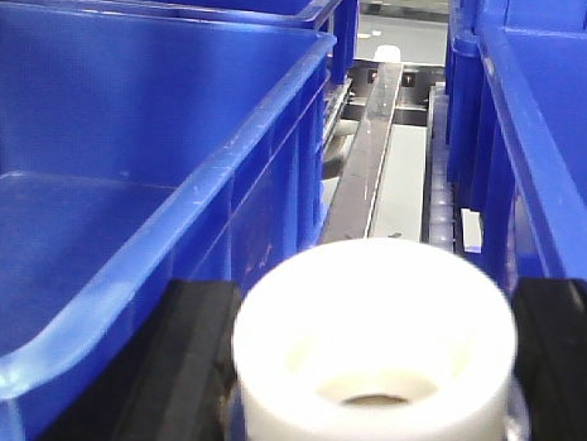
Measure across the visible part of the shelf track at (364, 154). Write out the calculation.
True size: about 3.8 cm
Edge pixels: (350, 150), (384, 160)
Size in pixels = sqrt((384 - 350)^2 + (160 - 150)^2) = 35 px
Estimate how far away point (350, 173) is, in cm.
61.1
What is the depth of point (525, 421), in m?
0.089
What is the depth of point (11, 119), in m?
0.559
